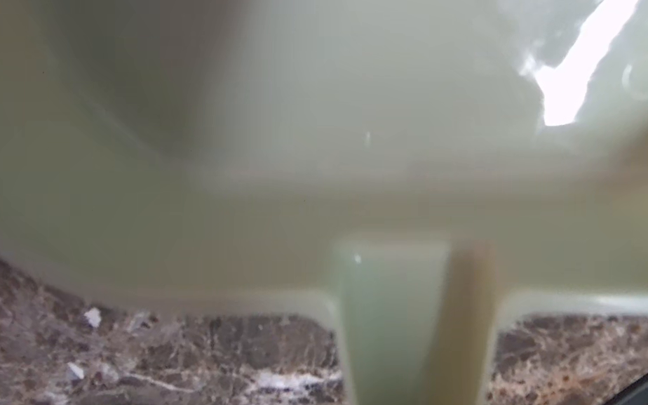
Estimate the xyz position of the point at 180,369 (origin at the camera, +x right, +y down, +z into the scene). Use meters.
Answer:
(-0.039, 0.045, 0.151)

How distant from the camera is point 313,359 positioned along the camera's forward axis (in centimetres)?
13.8

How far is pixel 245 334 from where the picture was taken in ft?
0.451

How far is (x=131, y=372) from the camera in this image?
15.6 cm

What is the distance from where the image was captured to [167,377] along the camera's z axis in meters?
0.155

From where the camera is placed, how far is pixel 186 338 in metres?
0.143

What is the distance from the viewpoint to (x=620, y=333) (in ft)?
0.370

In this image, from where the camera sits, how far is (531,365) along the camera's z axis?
0.410ft

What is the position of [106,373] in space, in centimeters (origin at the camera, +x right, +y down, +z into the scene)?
(-6.2, 4.7, 15.8)

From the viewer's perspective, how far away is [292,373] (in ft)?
0.473

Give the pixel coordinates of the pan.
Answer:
(339,22)
